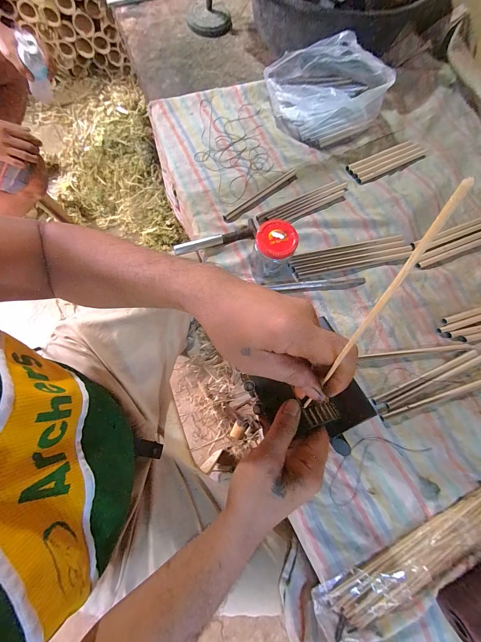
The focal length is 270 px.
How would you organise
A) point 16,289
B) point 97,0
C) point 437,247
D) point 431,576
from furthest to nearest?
1. point 97,0
2. point 437,247
3. point 431,576
4. point 16,289

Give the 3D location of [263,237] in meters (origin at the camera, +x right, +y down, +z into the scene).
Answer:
(0.034, -0.131, 0.416)

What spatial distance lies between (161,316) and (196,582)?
1.239 feet

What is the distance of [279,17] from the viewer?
53.7 cm

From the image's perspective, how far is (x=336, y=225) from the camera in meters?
0.530

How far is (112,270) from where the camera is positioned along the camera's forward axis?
0.829 ft

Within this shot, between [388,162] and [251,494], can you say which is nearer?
[251,494]

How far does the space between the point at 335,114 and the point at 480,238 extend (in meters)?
0.376

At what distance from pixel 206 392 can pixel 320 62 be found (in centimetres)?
92.0

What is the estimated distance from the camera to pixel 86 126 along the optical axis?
105.8 cm

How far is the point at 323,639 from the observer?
0.358 metres

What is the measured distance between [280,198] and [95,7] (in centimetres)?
114.5

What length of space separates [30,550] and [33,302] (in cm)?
105.3

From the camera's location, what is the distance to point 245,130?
57.0 cm

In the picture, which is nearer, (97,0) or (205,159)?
(205,159)

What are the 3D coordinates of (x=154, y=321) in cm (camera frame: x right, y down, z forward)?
(-16.4, 0.0, 49.8)

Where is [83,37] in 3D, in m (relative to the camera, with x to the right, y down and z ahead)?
(-0.650, -1.169, 1.056)

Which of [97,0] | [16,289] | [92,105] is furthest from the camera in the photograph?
[92,105]

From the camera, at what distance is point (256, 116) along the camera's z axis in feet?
1.917

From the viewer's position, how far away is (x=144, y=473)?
424 millimetres

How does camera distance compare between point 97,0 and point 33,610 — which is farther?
point 97,0

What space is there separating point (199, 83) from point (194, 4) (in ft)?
0.865

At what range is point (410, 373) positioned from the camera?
458mm
